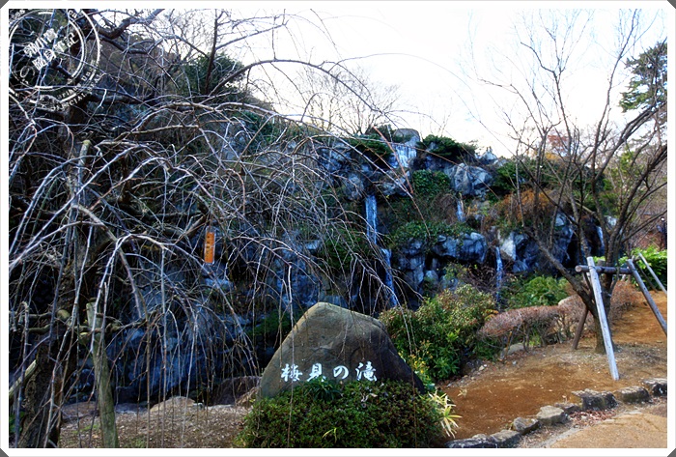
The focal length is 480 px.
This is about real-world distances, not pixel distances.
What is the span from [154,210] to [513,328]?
5655mm

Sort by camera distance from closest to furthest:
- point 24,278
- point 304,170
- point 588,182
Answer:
point 24,278
point 304,170
point 588,182

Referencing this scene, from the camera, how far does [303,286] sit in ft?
29.1

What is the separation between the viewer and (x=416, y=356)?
21.3 ft

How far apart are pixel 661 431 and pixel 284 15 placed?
4417 millimetres

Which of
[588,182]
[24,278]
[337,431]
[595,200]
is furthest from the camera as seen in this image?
[588,182]

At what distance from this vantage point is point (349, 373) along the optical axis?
13.6ft

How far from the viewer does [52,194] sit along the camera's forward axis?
311 cm

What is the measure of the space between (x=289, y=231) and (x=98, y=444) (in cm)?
251

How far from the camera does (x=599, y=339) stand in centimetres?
654

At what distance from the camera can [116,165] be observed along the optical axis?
9.63ft

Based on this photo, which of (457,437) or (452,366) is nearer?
(457,437)

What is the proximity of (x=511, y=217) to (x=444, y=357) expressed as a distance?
6.70 m

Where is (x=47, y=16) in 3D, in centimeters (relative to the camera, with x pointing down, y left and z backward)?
(-125, 171, -284)

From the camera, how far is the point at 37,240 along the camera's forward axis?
1.60m

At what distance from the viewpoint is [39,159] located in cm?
301

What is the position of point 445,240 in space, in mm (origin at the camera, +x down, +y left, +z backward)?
(279, -2590, -11586)

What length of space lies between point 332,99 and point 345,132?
0.44m

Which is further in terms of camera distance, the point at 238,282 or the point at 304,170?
the point at 238,282

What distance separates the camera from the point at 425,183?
13.5 meters

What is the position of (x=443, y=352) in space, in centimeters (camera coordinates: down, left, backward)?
(180, -154, -703)

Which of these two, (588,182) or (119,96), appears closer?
(119,96)

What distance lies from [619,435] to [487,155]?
451 inches
